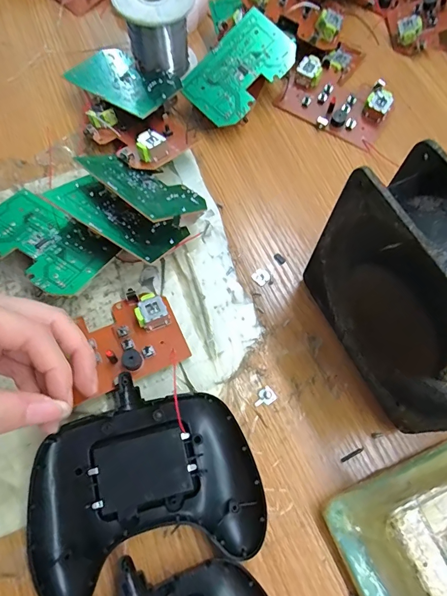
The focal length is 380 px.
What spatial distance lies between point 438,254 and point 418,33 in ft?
1.03

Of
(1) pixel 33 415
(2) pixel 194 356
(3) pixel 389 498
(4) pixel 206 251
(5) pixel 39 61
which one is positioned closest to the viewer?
(1) pixel 33 415

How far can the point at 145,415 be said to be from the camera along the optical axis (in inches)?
9.04

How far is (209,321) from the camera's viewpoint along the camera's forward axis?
26.1 centimetres

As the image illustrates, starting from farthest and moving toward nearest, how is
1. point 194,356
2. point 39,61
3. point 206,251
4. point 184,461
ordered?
point 39,61, point 206,251, point 194,356, point 184,461

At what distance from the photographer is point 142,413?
22.9 cm

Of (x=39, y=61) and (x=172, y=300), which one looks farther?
(x=39, y=61)

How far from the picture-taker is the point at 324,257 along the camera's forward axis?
0.24m

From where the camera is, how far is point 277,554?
21.7 centimetres

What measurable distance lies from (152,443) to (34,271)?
0.436 feet

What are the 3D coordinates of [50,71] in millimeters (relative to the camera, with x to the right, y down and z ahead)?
(-152, -199, 338)

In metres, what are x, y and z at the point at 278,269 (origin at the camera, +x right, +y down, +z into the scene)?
(0.040, -0.021, 0.279)

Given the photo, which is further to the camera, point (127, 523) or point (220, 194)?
point (220, 194)

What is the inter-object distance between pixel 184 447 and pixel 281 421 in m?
0.06

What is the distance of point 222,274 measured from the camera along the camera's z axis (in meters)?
0.27

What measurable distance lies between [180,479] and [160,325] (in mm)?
94

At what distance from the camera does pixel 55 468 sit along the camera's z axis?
220 mm

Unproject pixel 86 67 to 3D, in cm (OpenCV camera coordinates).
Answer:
(-11.4, -19.1, 31.8)

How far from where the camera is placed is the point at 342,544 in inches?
8.23

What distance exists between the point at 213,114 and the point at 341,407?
0.784ft

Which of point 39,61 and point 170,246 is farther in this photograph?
point 39,61

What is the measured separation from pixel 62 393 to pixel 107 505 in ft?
0.24

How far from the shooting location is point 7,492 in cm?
22.2
